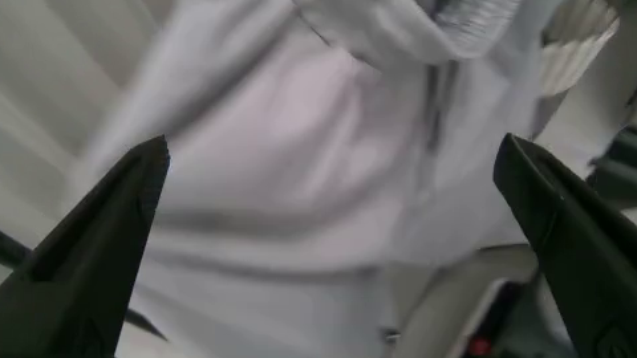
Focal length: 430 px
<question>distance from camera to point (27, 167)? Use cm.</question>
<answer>116.8</answer>
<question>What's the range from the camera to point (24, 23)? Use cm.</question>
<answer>99.3</answer>
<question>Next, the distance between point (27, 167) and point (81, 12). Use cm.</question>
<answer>46.1</answer>
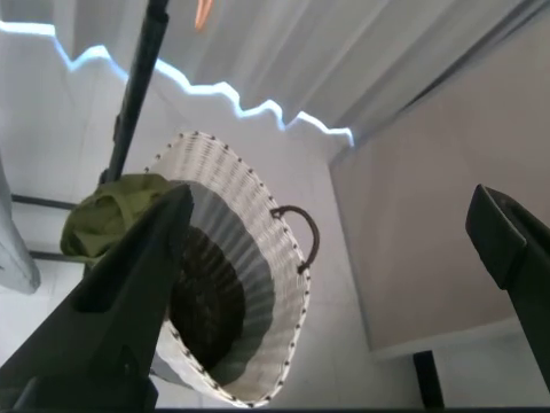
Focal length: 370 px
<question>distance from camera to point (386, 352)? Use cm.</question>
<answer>122.1</answer>
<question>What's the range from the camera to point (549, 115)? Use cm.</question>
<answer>90.9</answer>
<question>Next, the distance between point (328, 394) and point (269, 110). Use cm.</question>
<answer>108.9</answer>
